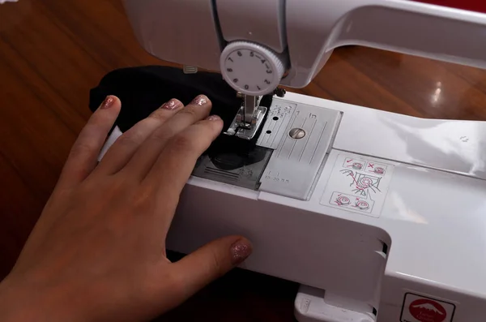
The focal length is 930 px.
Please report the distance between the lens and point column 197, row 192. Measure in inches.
Depth: 19.3 inches.
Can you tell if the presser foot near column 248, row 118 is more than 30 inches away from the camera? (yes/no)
no
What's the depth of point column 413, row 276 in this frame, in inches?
Depth: 17.7 inches.
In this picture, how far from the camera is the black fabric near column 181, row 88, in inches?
Close to 21.0 inches.
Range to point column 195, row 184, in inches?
Approximately 19.2 inches.
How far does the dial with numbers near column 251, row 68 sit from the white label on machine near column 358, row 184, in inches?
Approximately 3.4 inches.
